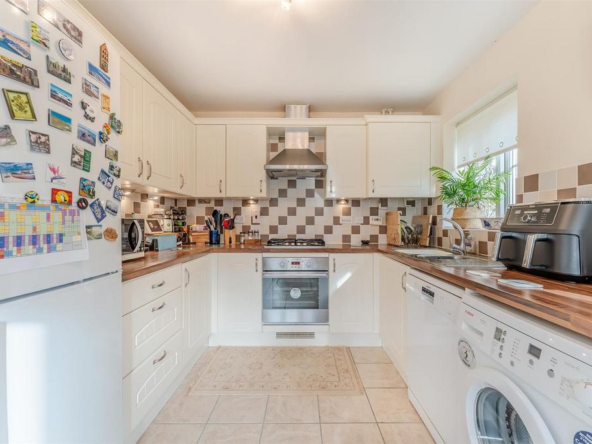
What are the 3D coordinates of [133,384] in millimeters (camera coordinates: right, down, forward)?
(-834, 837, 1308)

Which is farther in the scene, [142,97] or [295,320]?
[295,320]

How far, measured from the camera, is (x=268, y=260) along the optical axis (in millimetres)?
2400

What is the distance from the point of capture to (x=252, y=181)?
106 inches

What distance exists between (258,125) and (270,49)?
868 millimetres

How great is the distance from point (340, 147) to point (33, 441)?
8.87ft

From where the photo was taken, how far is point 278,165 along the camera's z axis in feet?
8.24

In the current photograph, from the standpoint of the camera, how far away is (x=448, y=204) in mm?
1948

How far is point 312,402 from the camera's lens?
65.7 inches

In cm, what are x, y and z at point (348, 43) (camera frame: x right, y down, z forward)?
(39, -129, 179)

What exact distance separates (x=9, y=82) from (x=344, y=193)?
7.77 feet

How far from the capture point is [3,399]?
69cm

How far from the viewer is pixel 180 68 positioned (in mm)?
2140

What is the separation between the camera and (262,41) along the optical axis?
1794 millimetres

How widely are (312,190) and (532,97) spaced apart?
1986 millimetres

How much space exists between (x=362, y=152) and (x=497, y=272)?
1776mm

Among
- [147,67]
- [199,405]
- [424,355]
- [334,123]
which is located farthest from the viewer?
[334,123]

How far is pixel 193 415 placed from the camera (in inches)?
62.4

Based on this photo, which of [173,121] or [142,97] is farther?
[173,121]

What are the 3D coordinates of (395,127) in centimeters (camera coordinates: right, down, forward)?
(105, -99, 257)

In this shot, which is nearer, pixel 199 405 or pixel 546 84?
pixel 546 84

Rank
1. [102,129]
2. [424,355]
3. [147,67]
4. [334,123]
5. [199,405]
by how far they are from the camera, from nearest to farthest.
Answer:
[102,129]
[424,355]
[199,405]
[147,67]
[334,123]

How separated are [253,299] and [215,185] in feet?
4.12
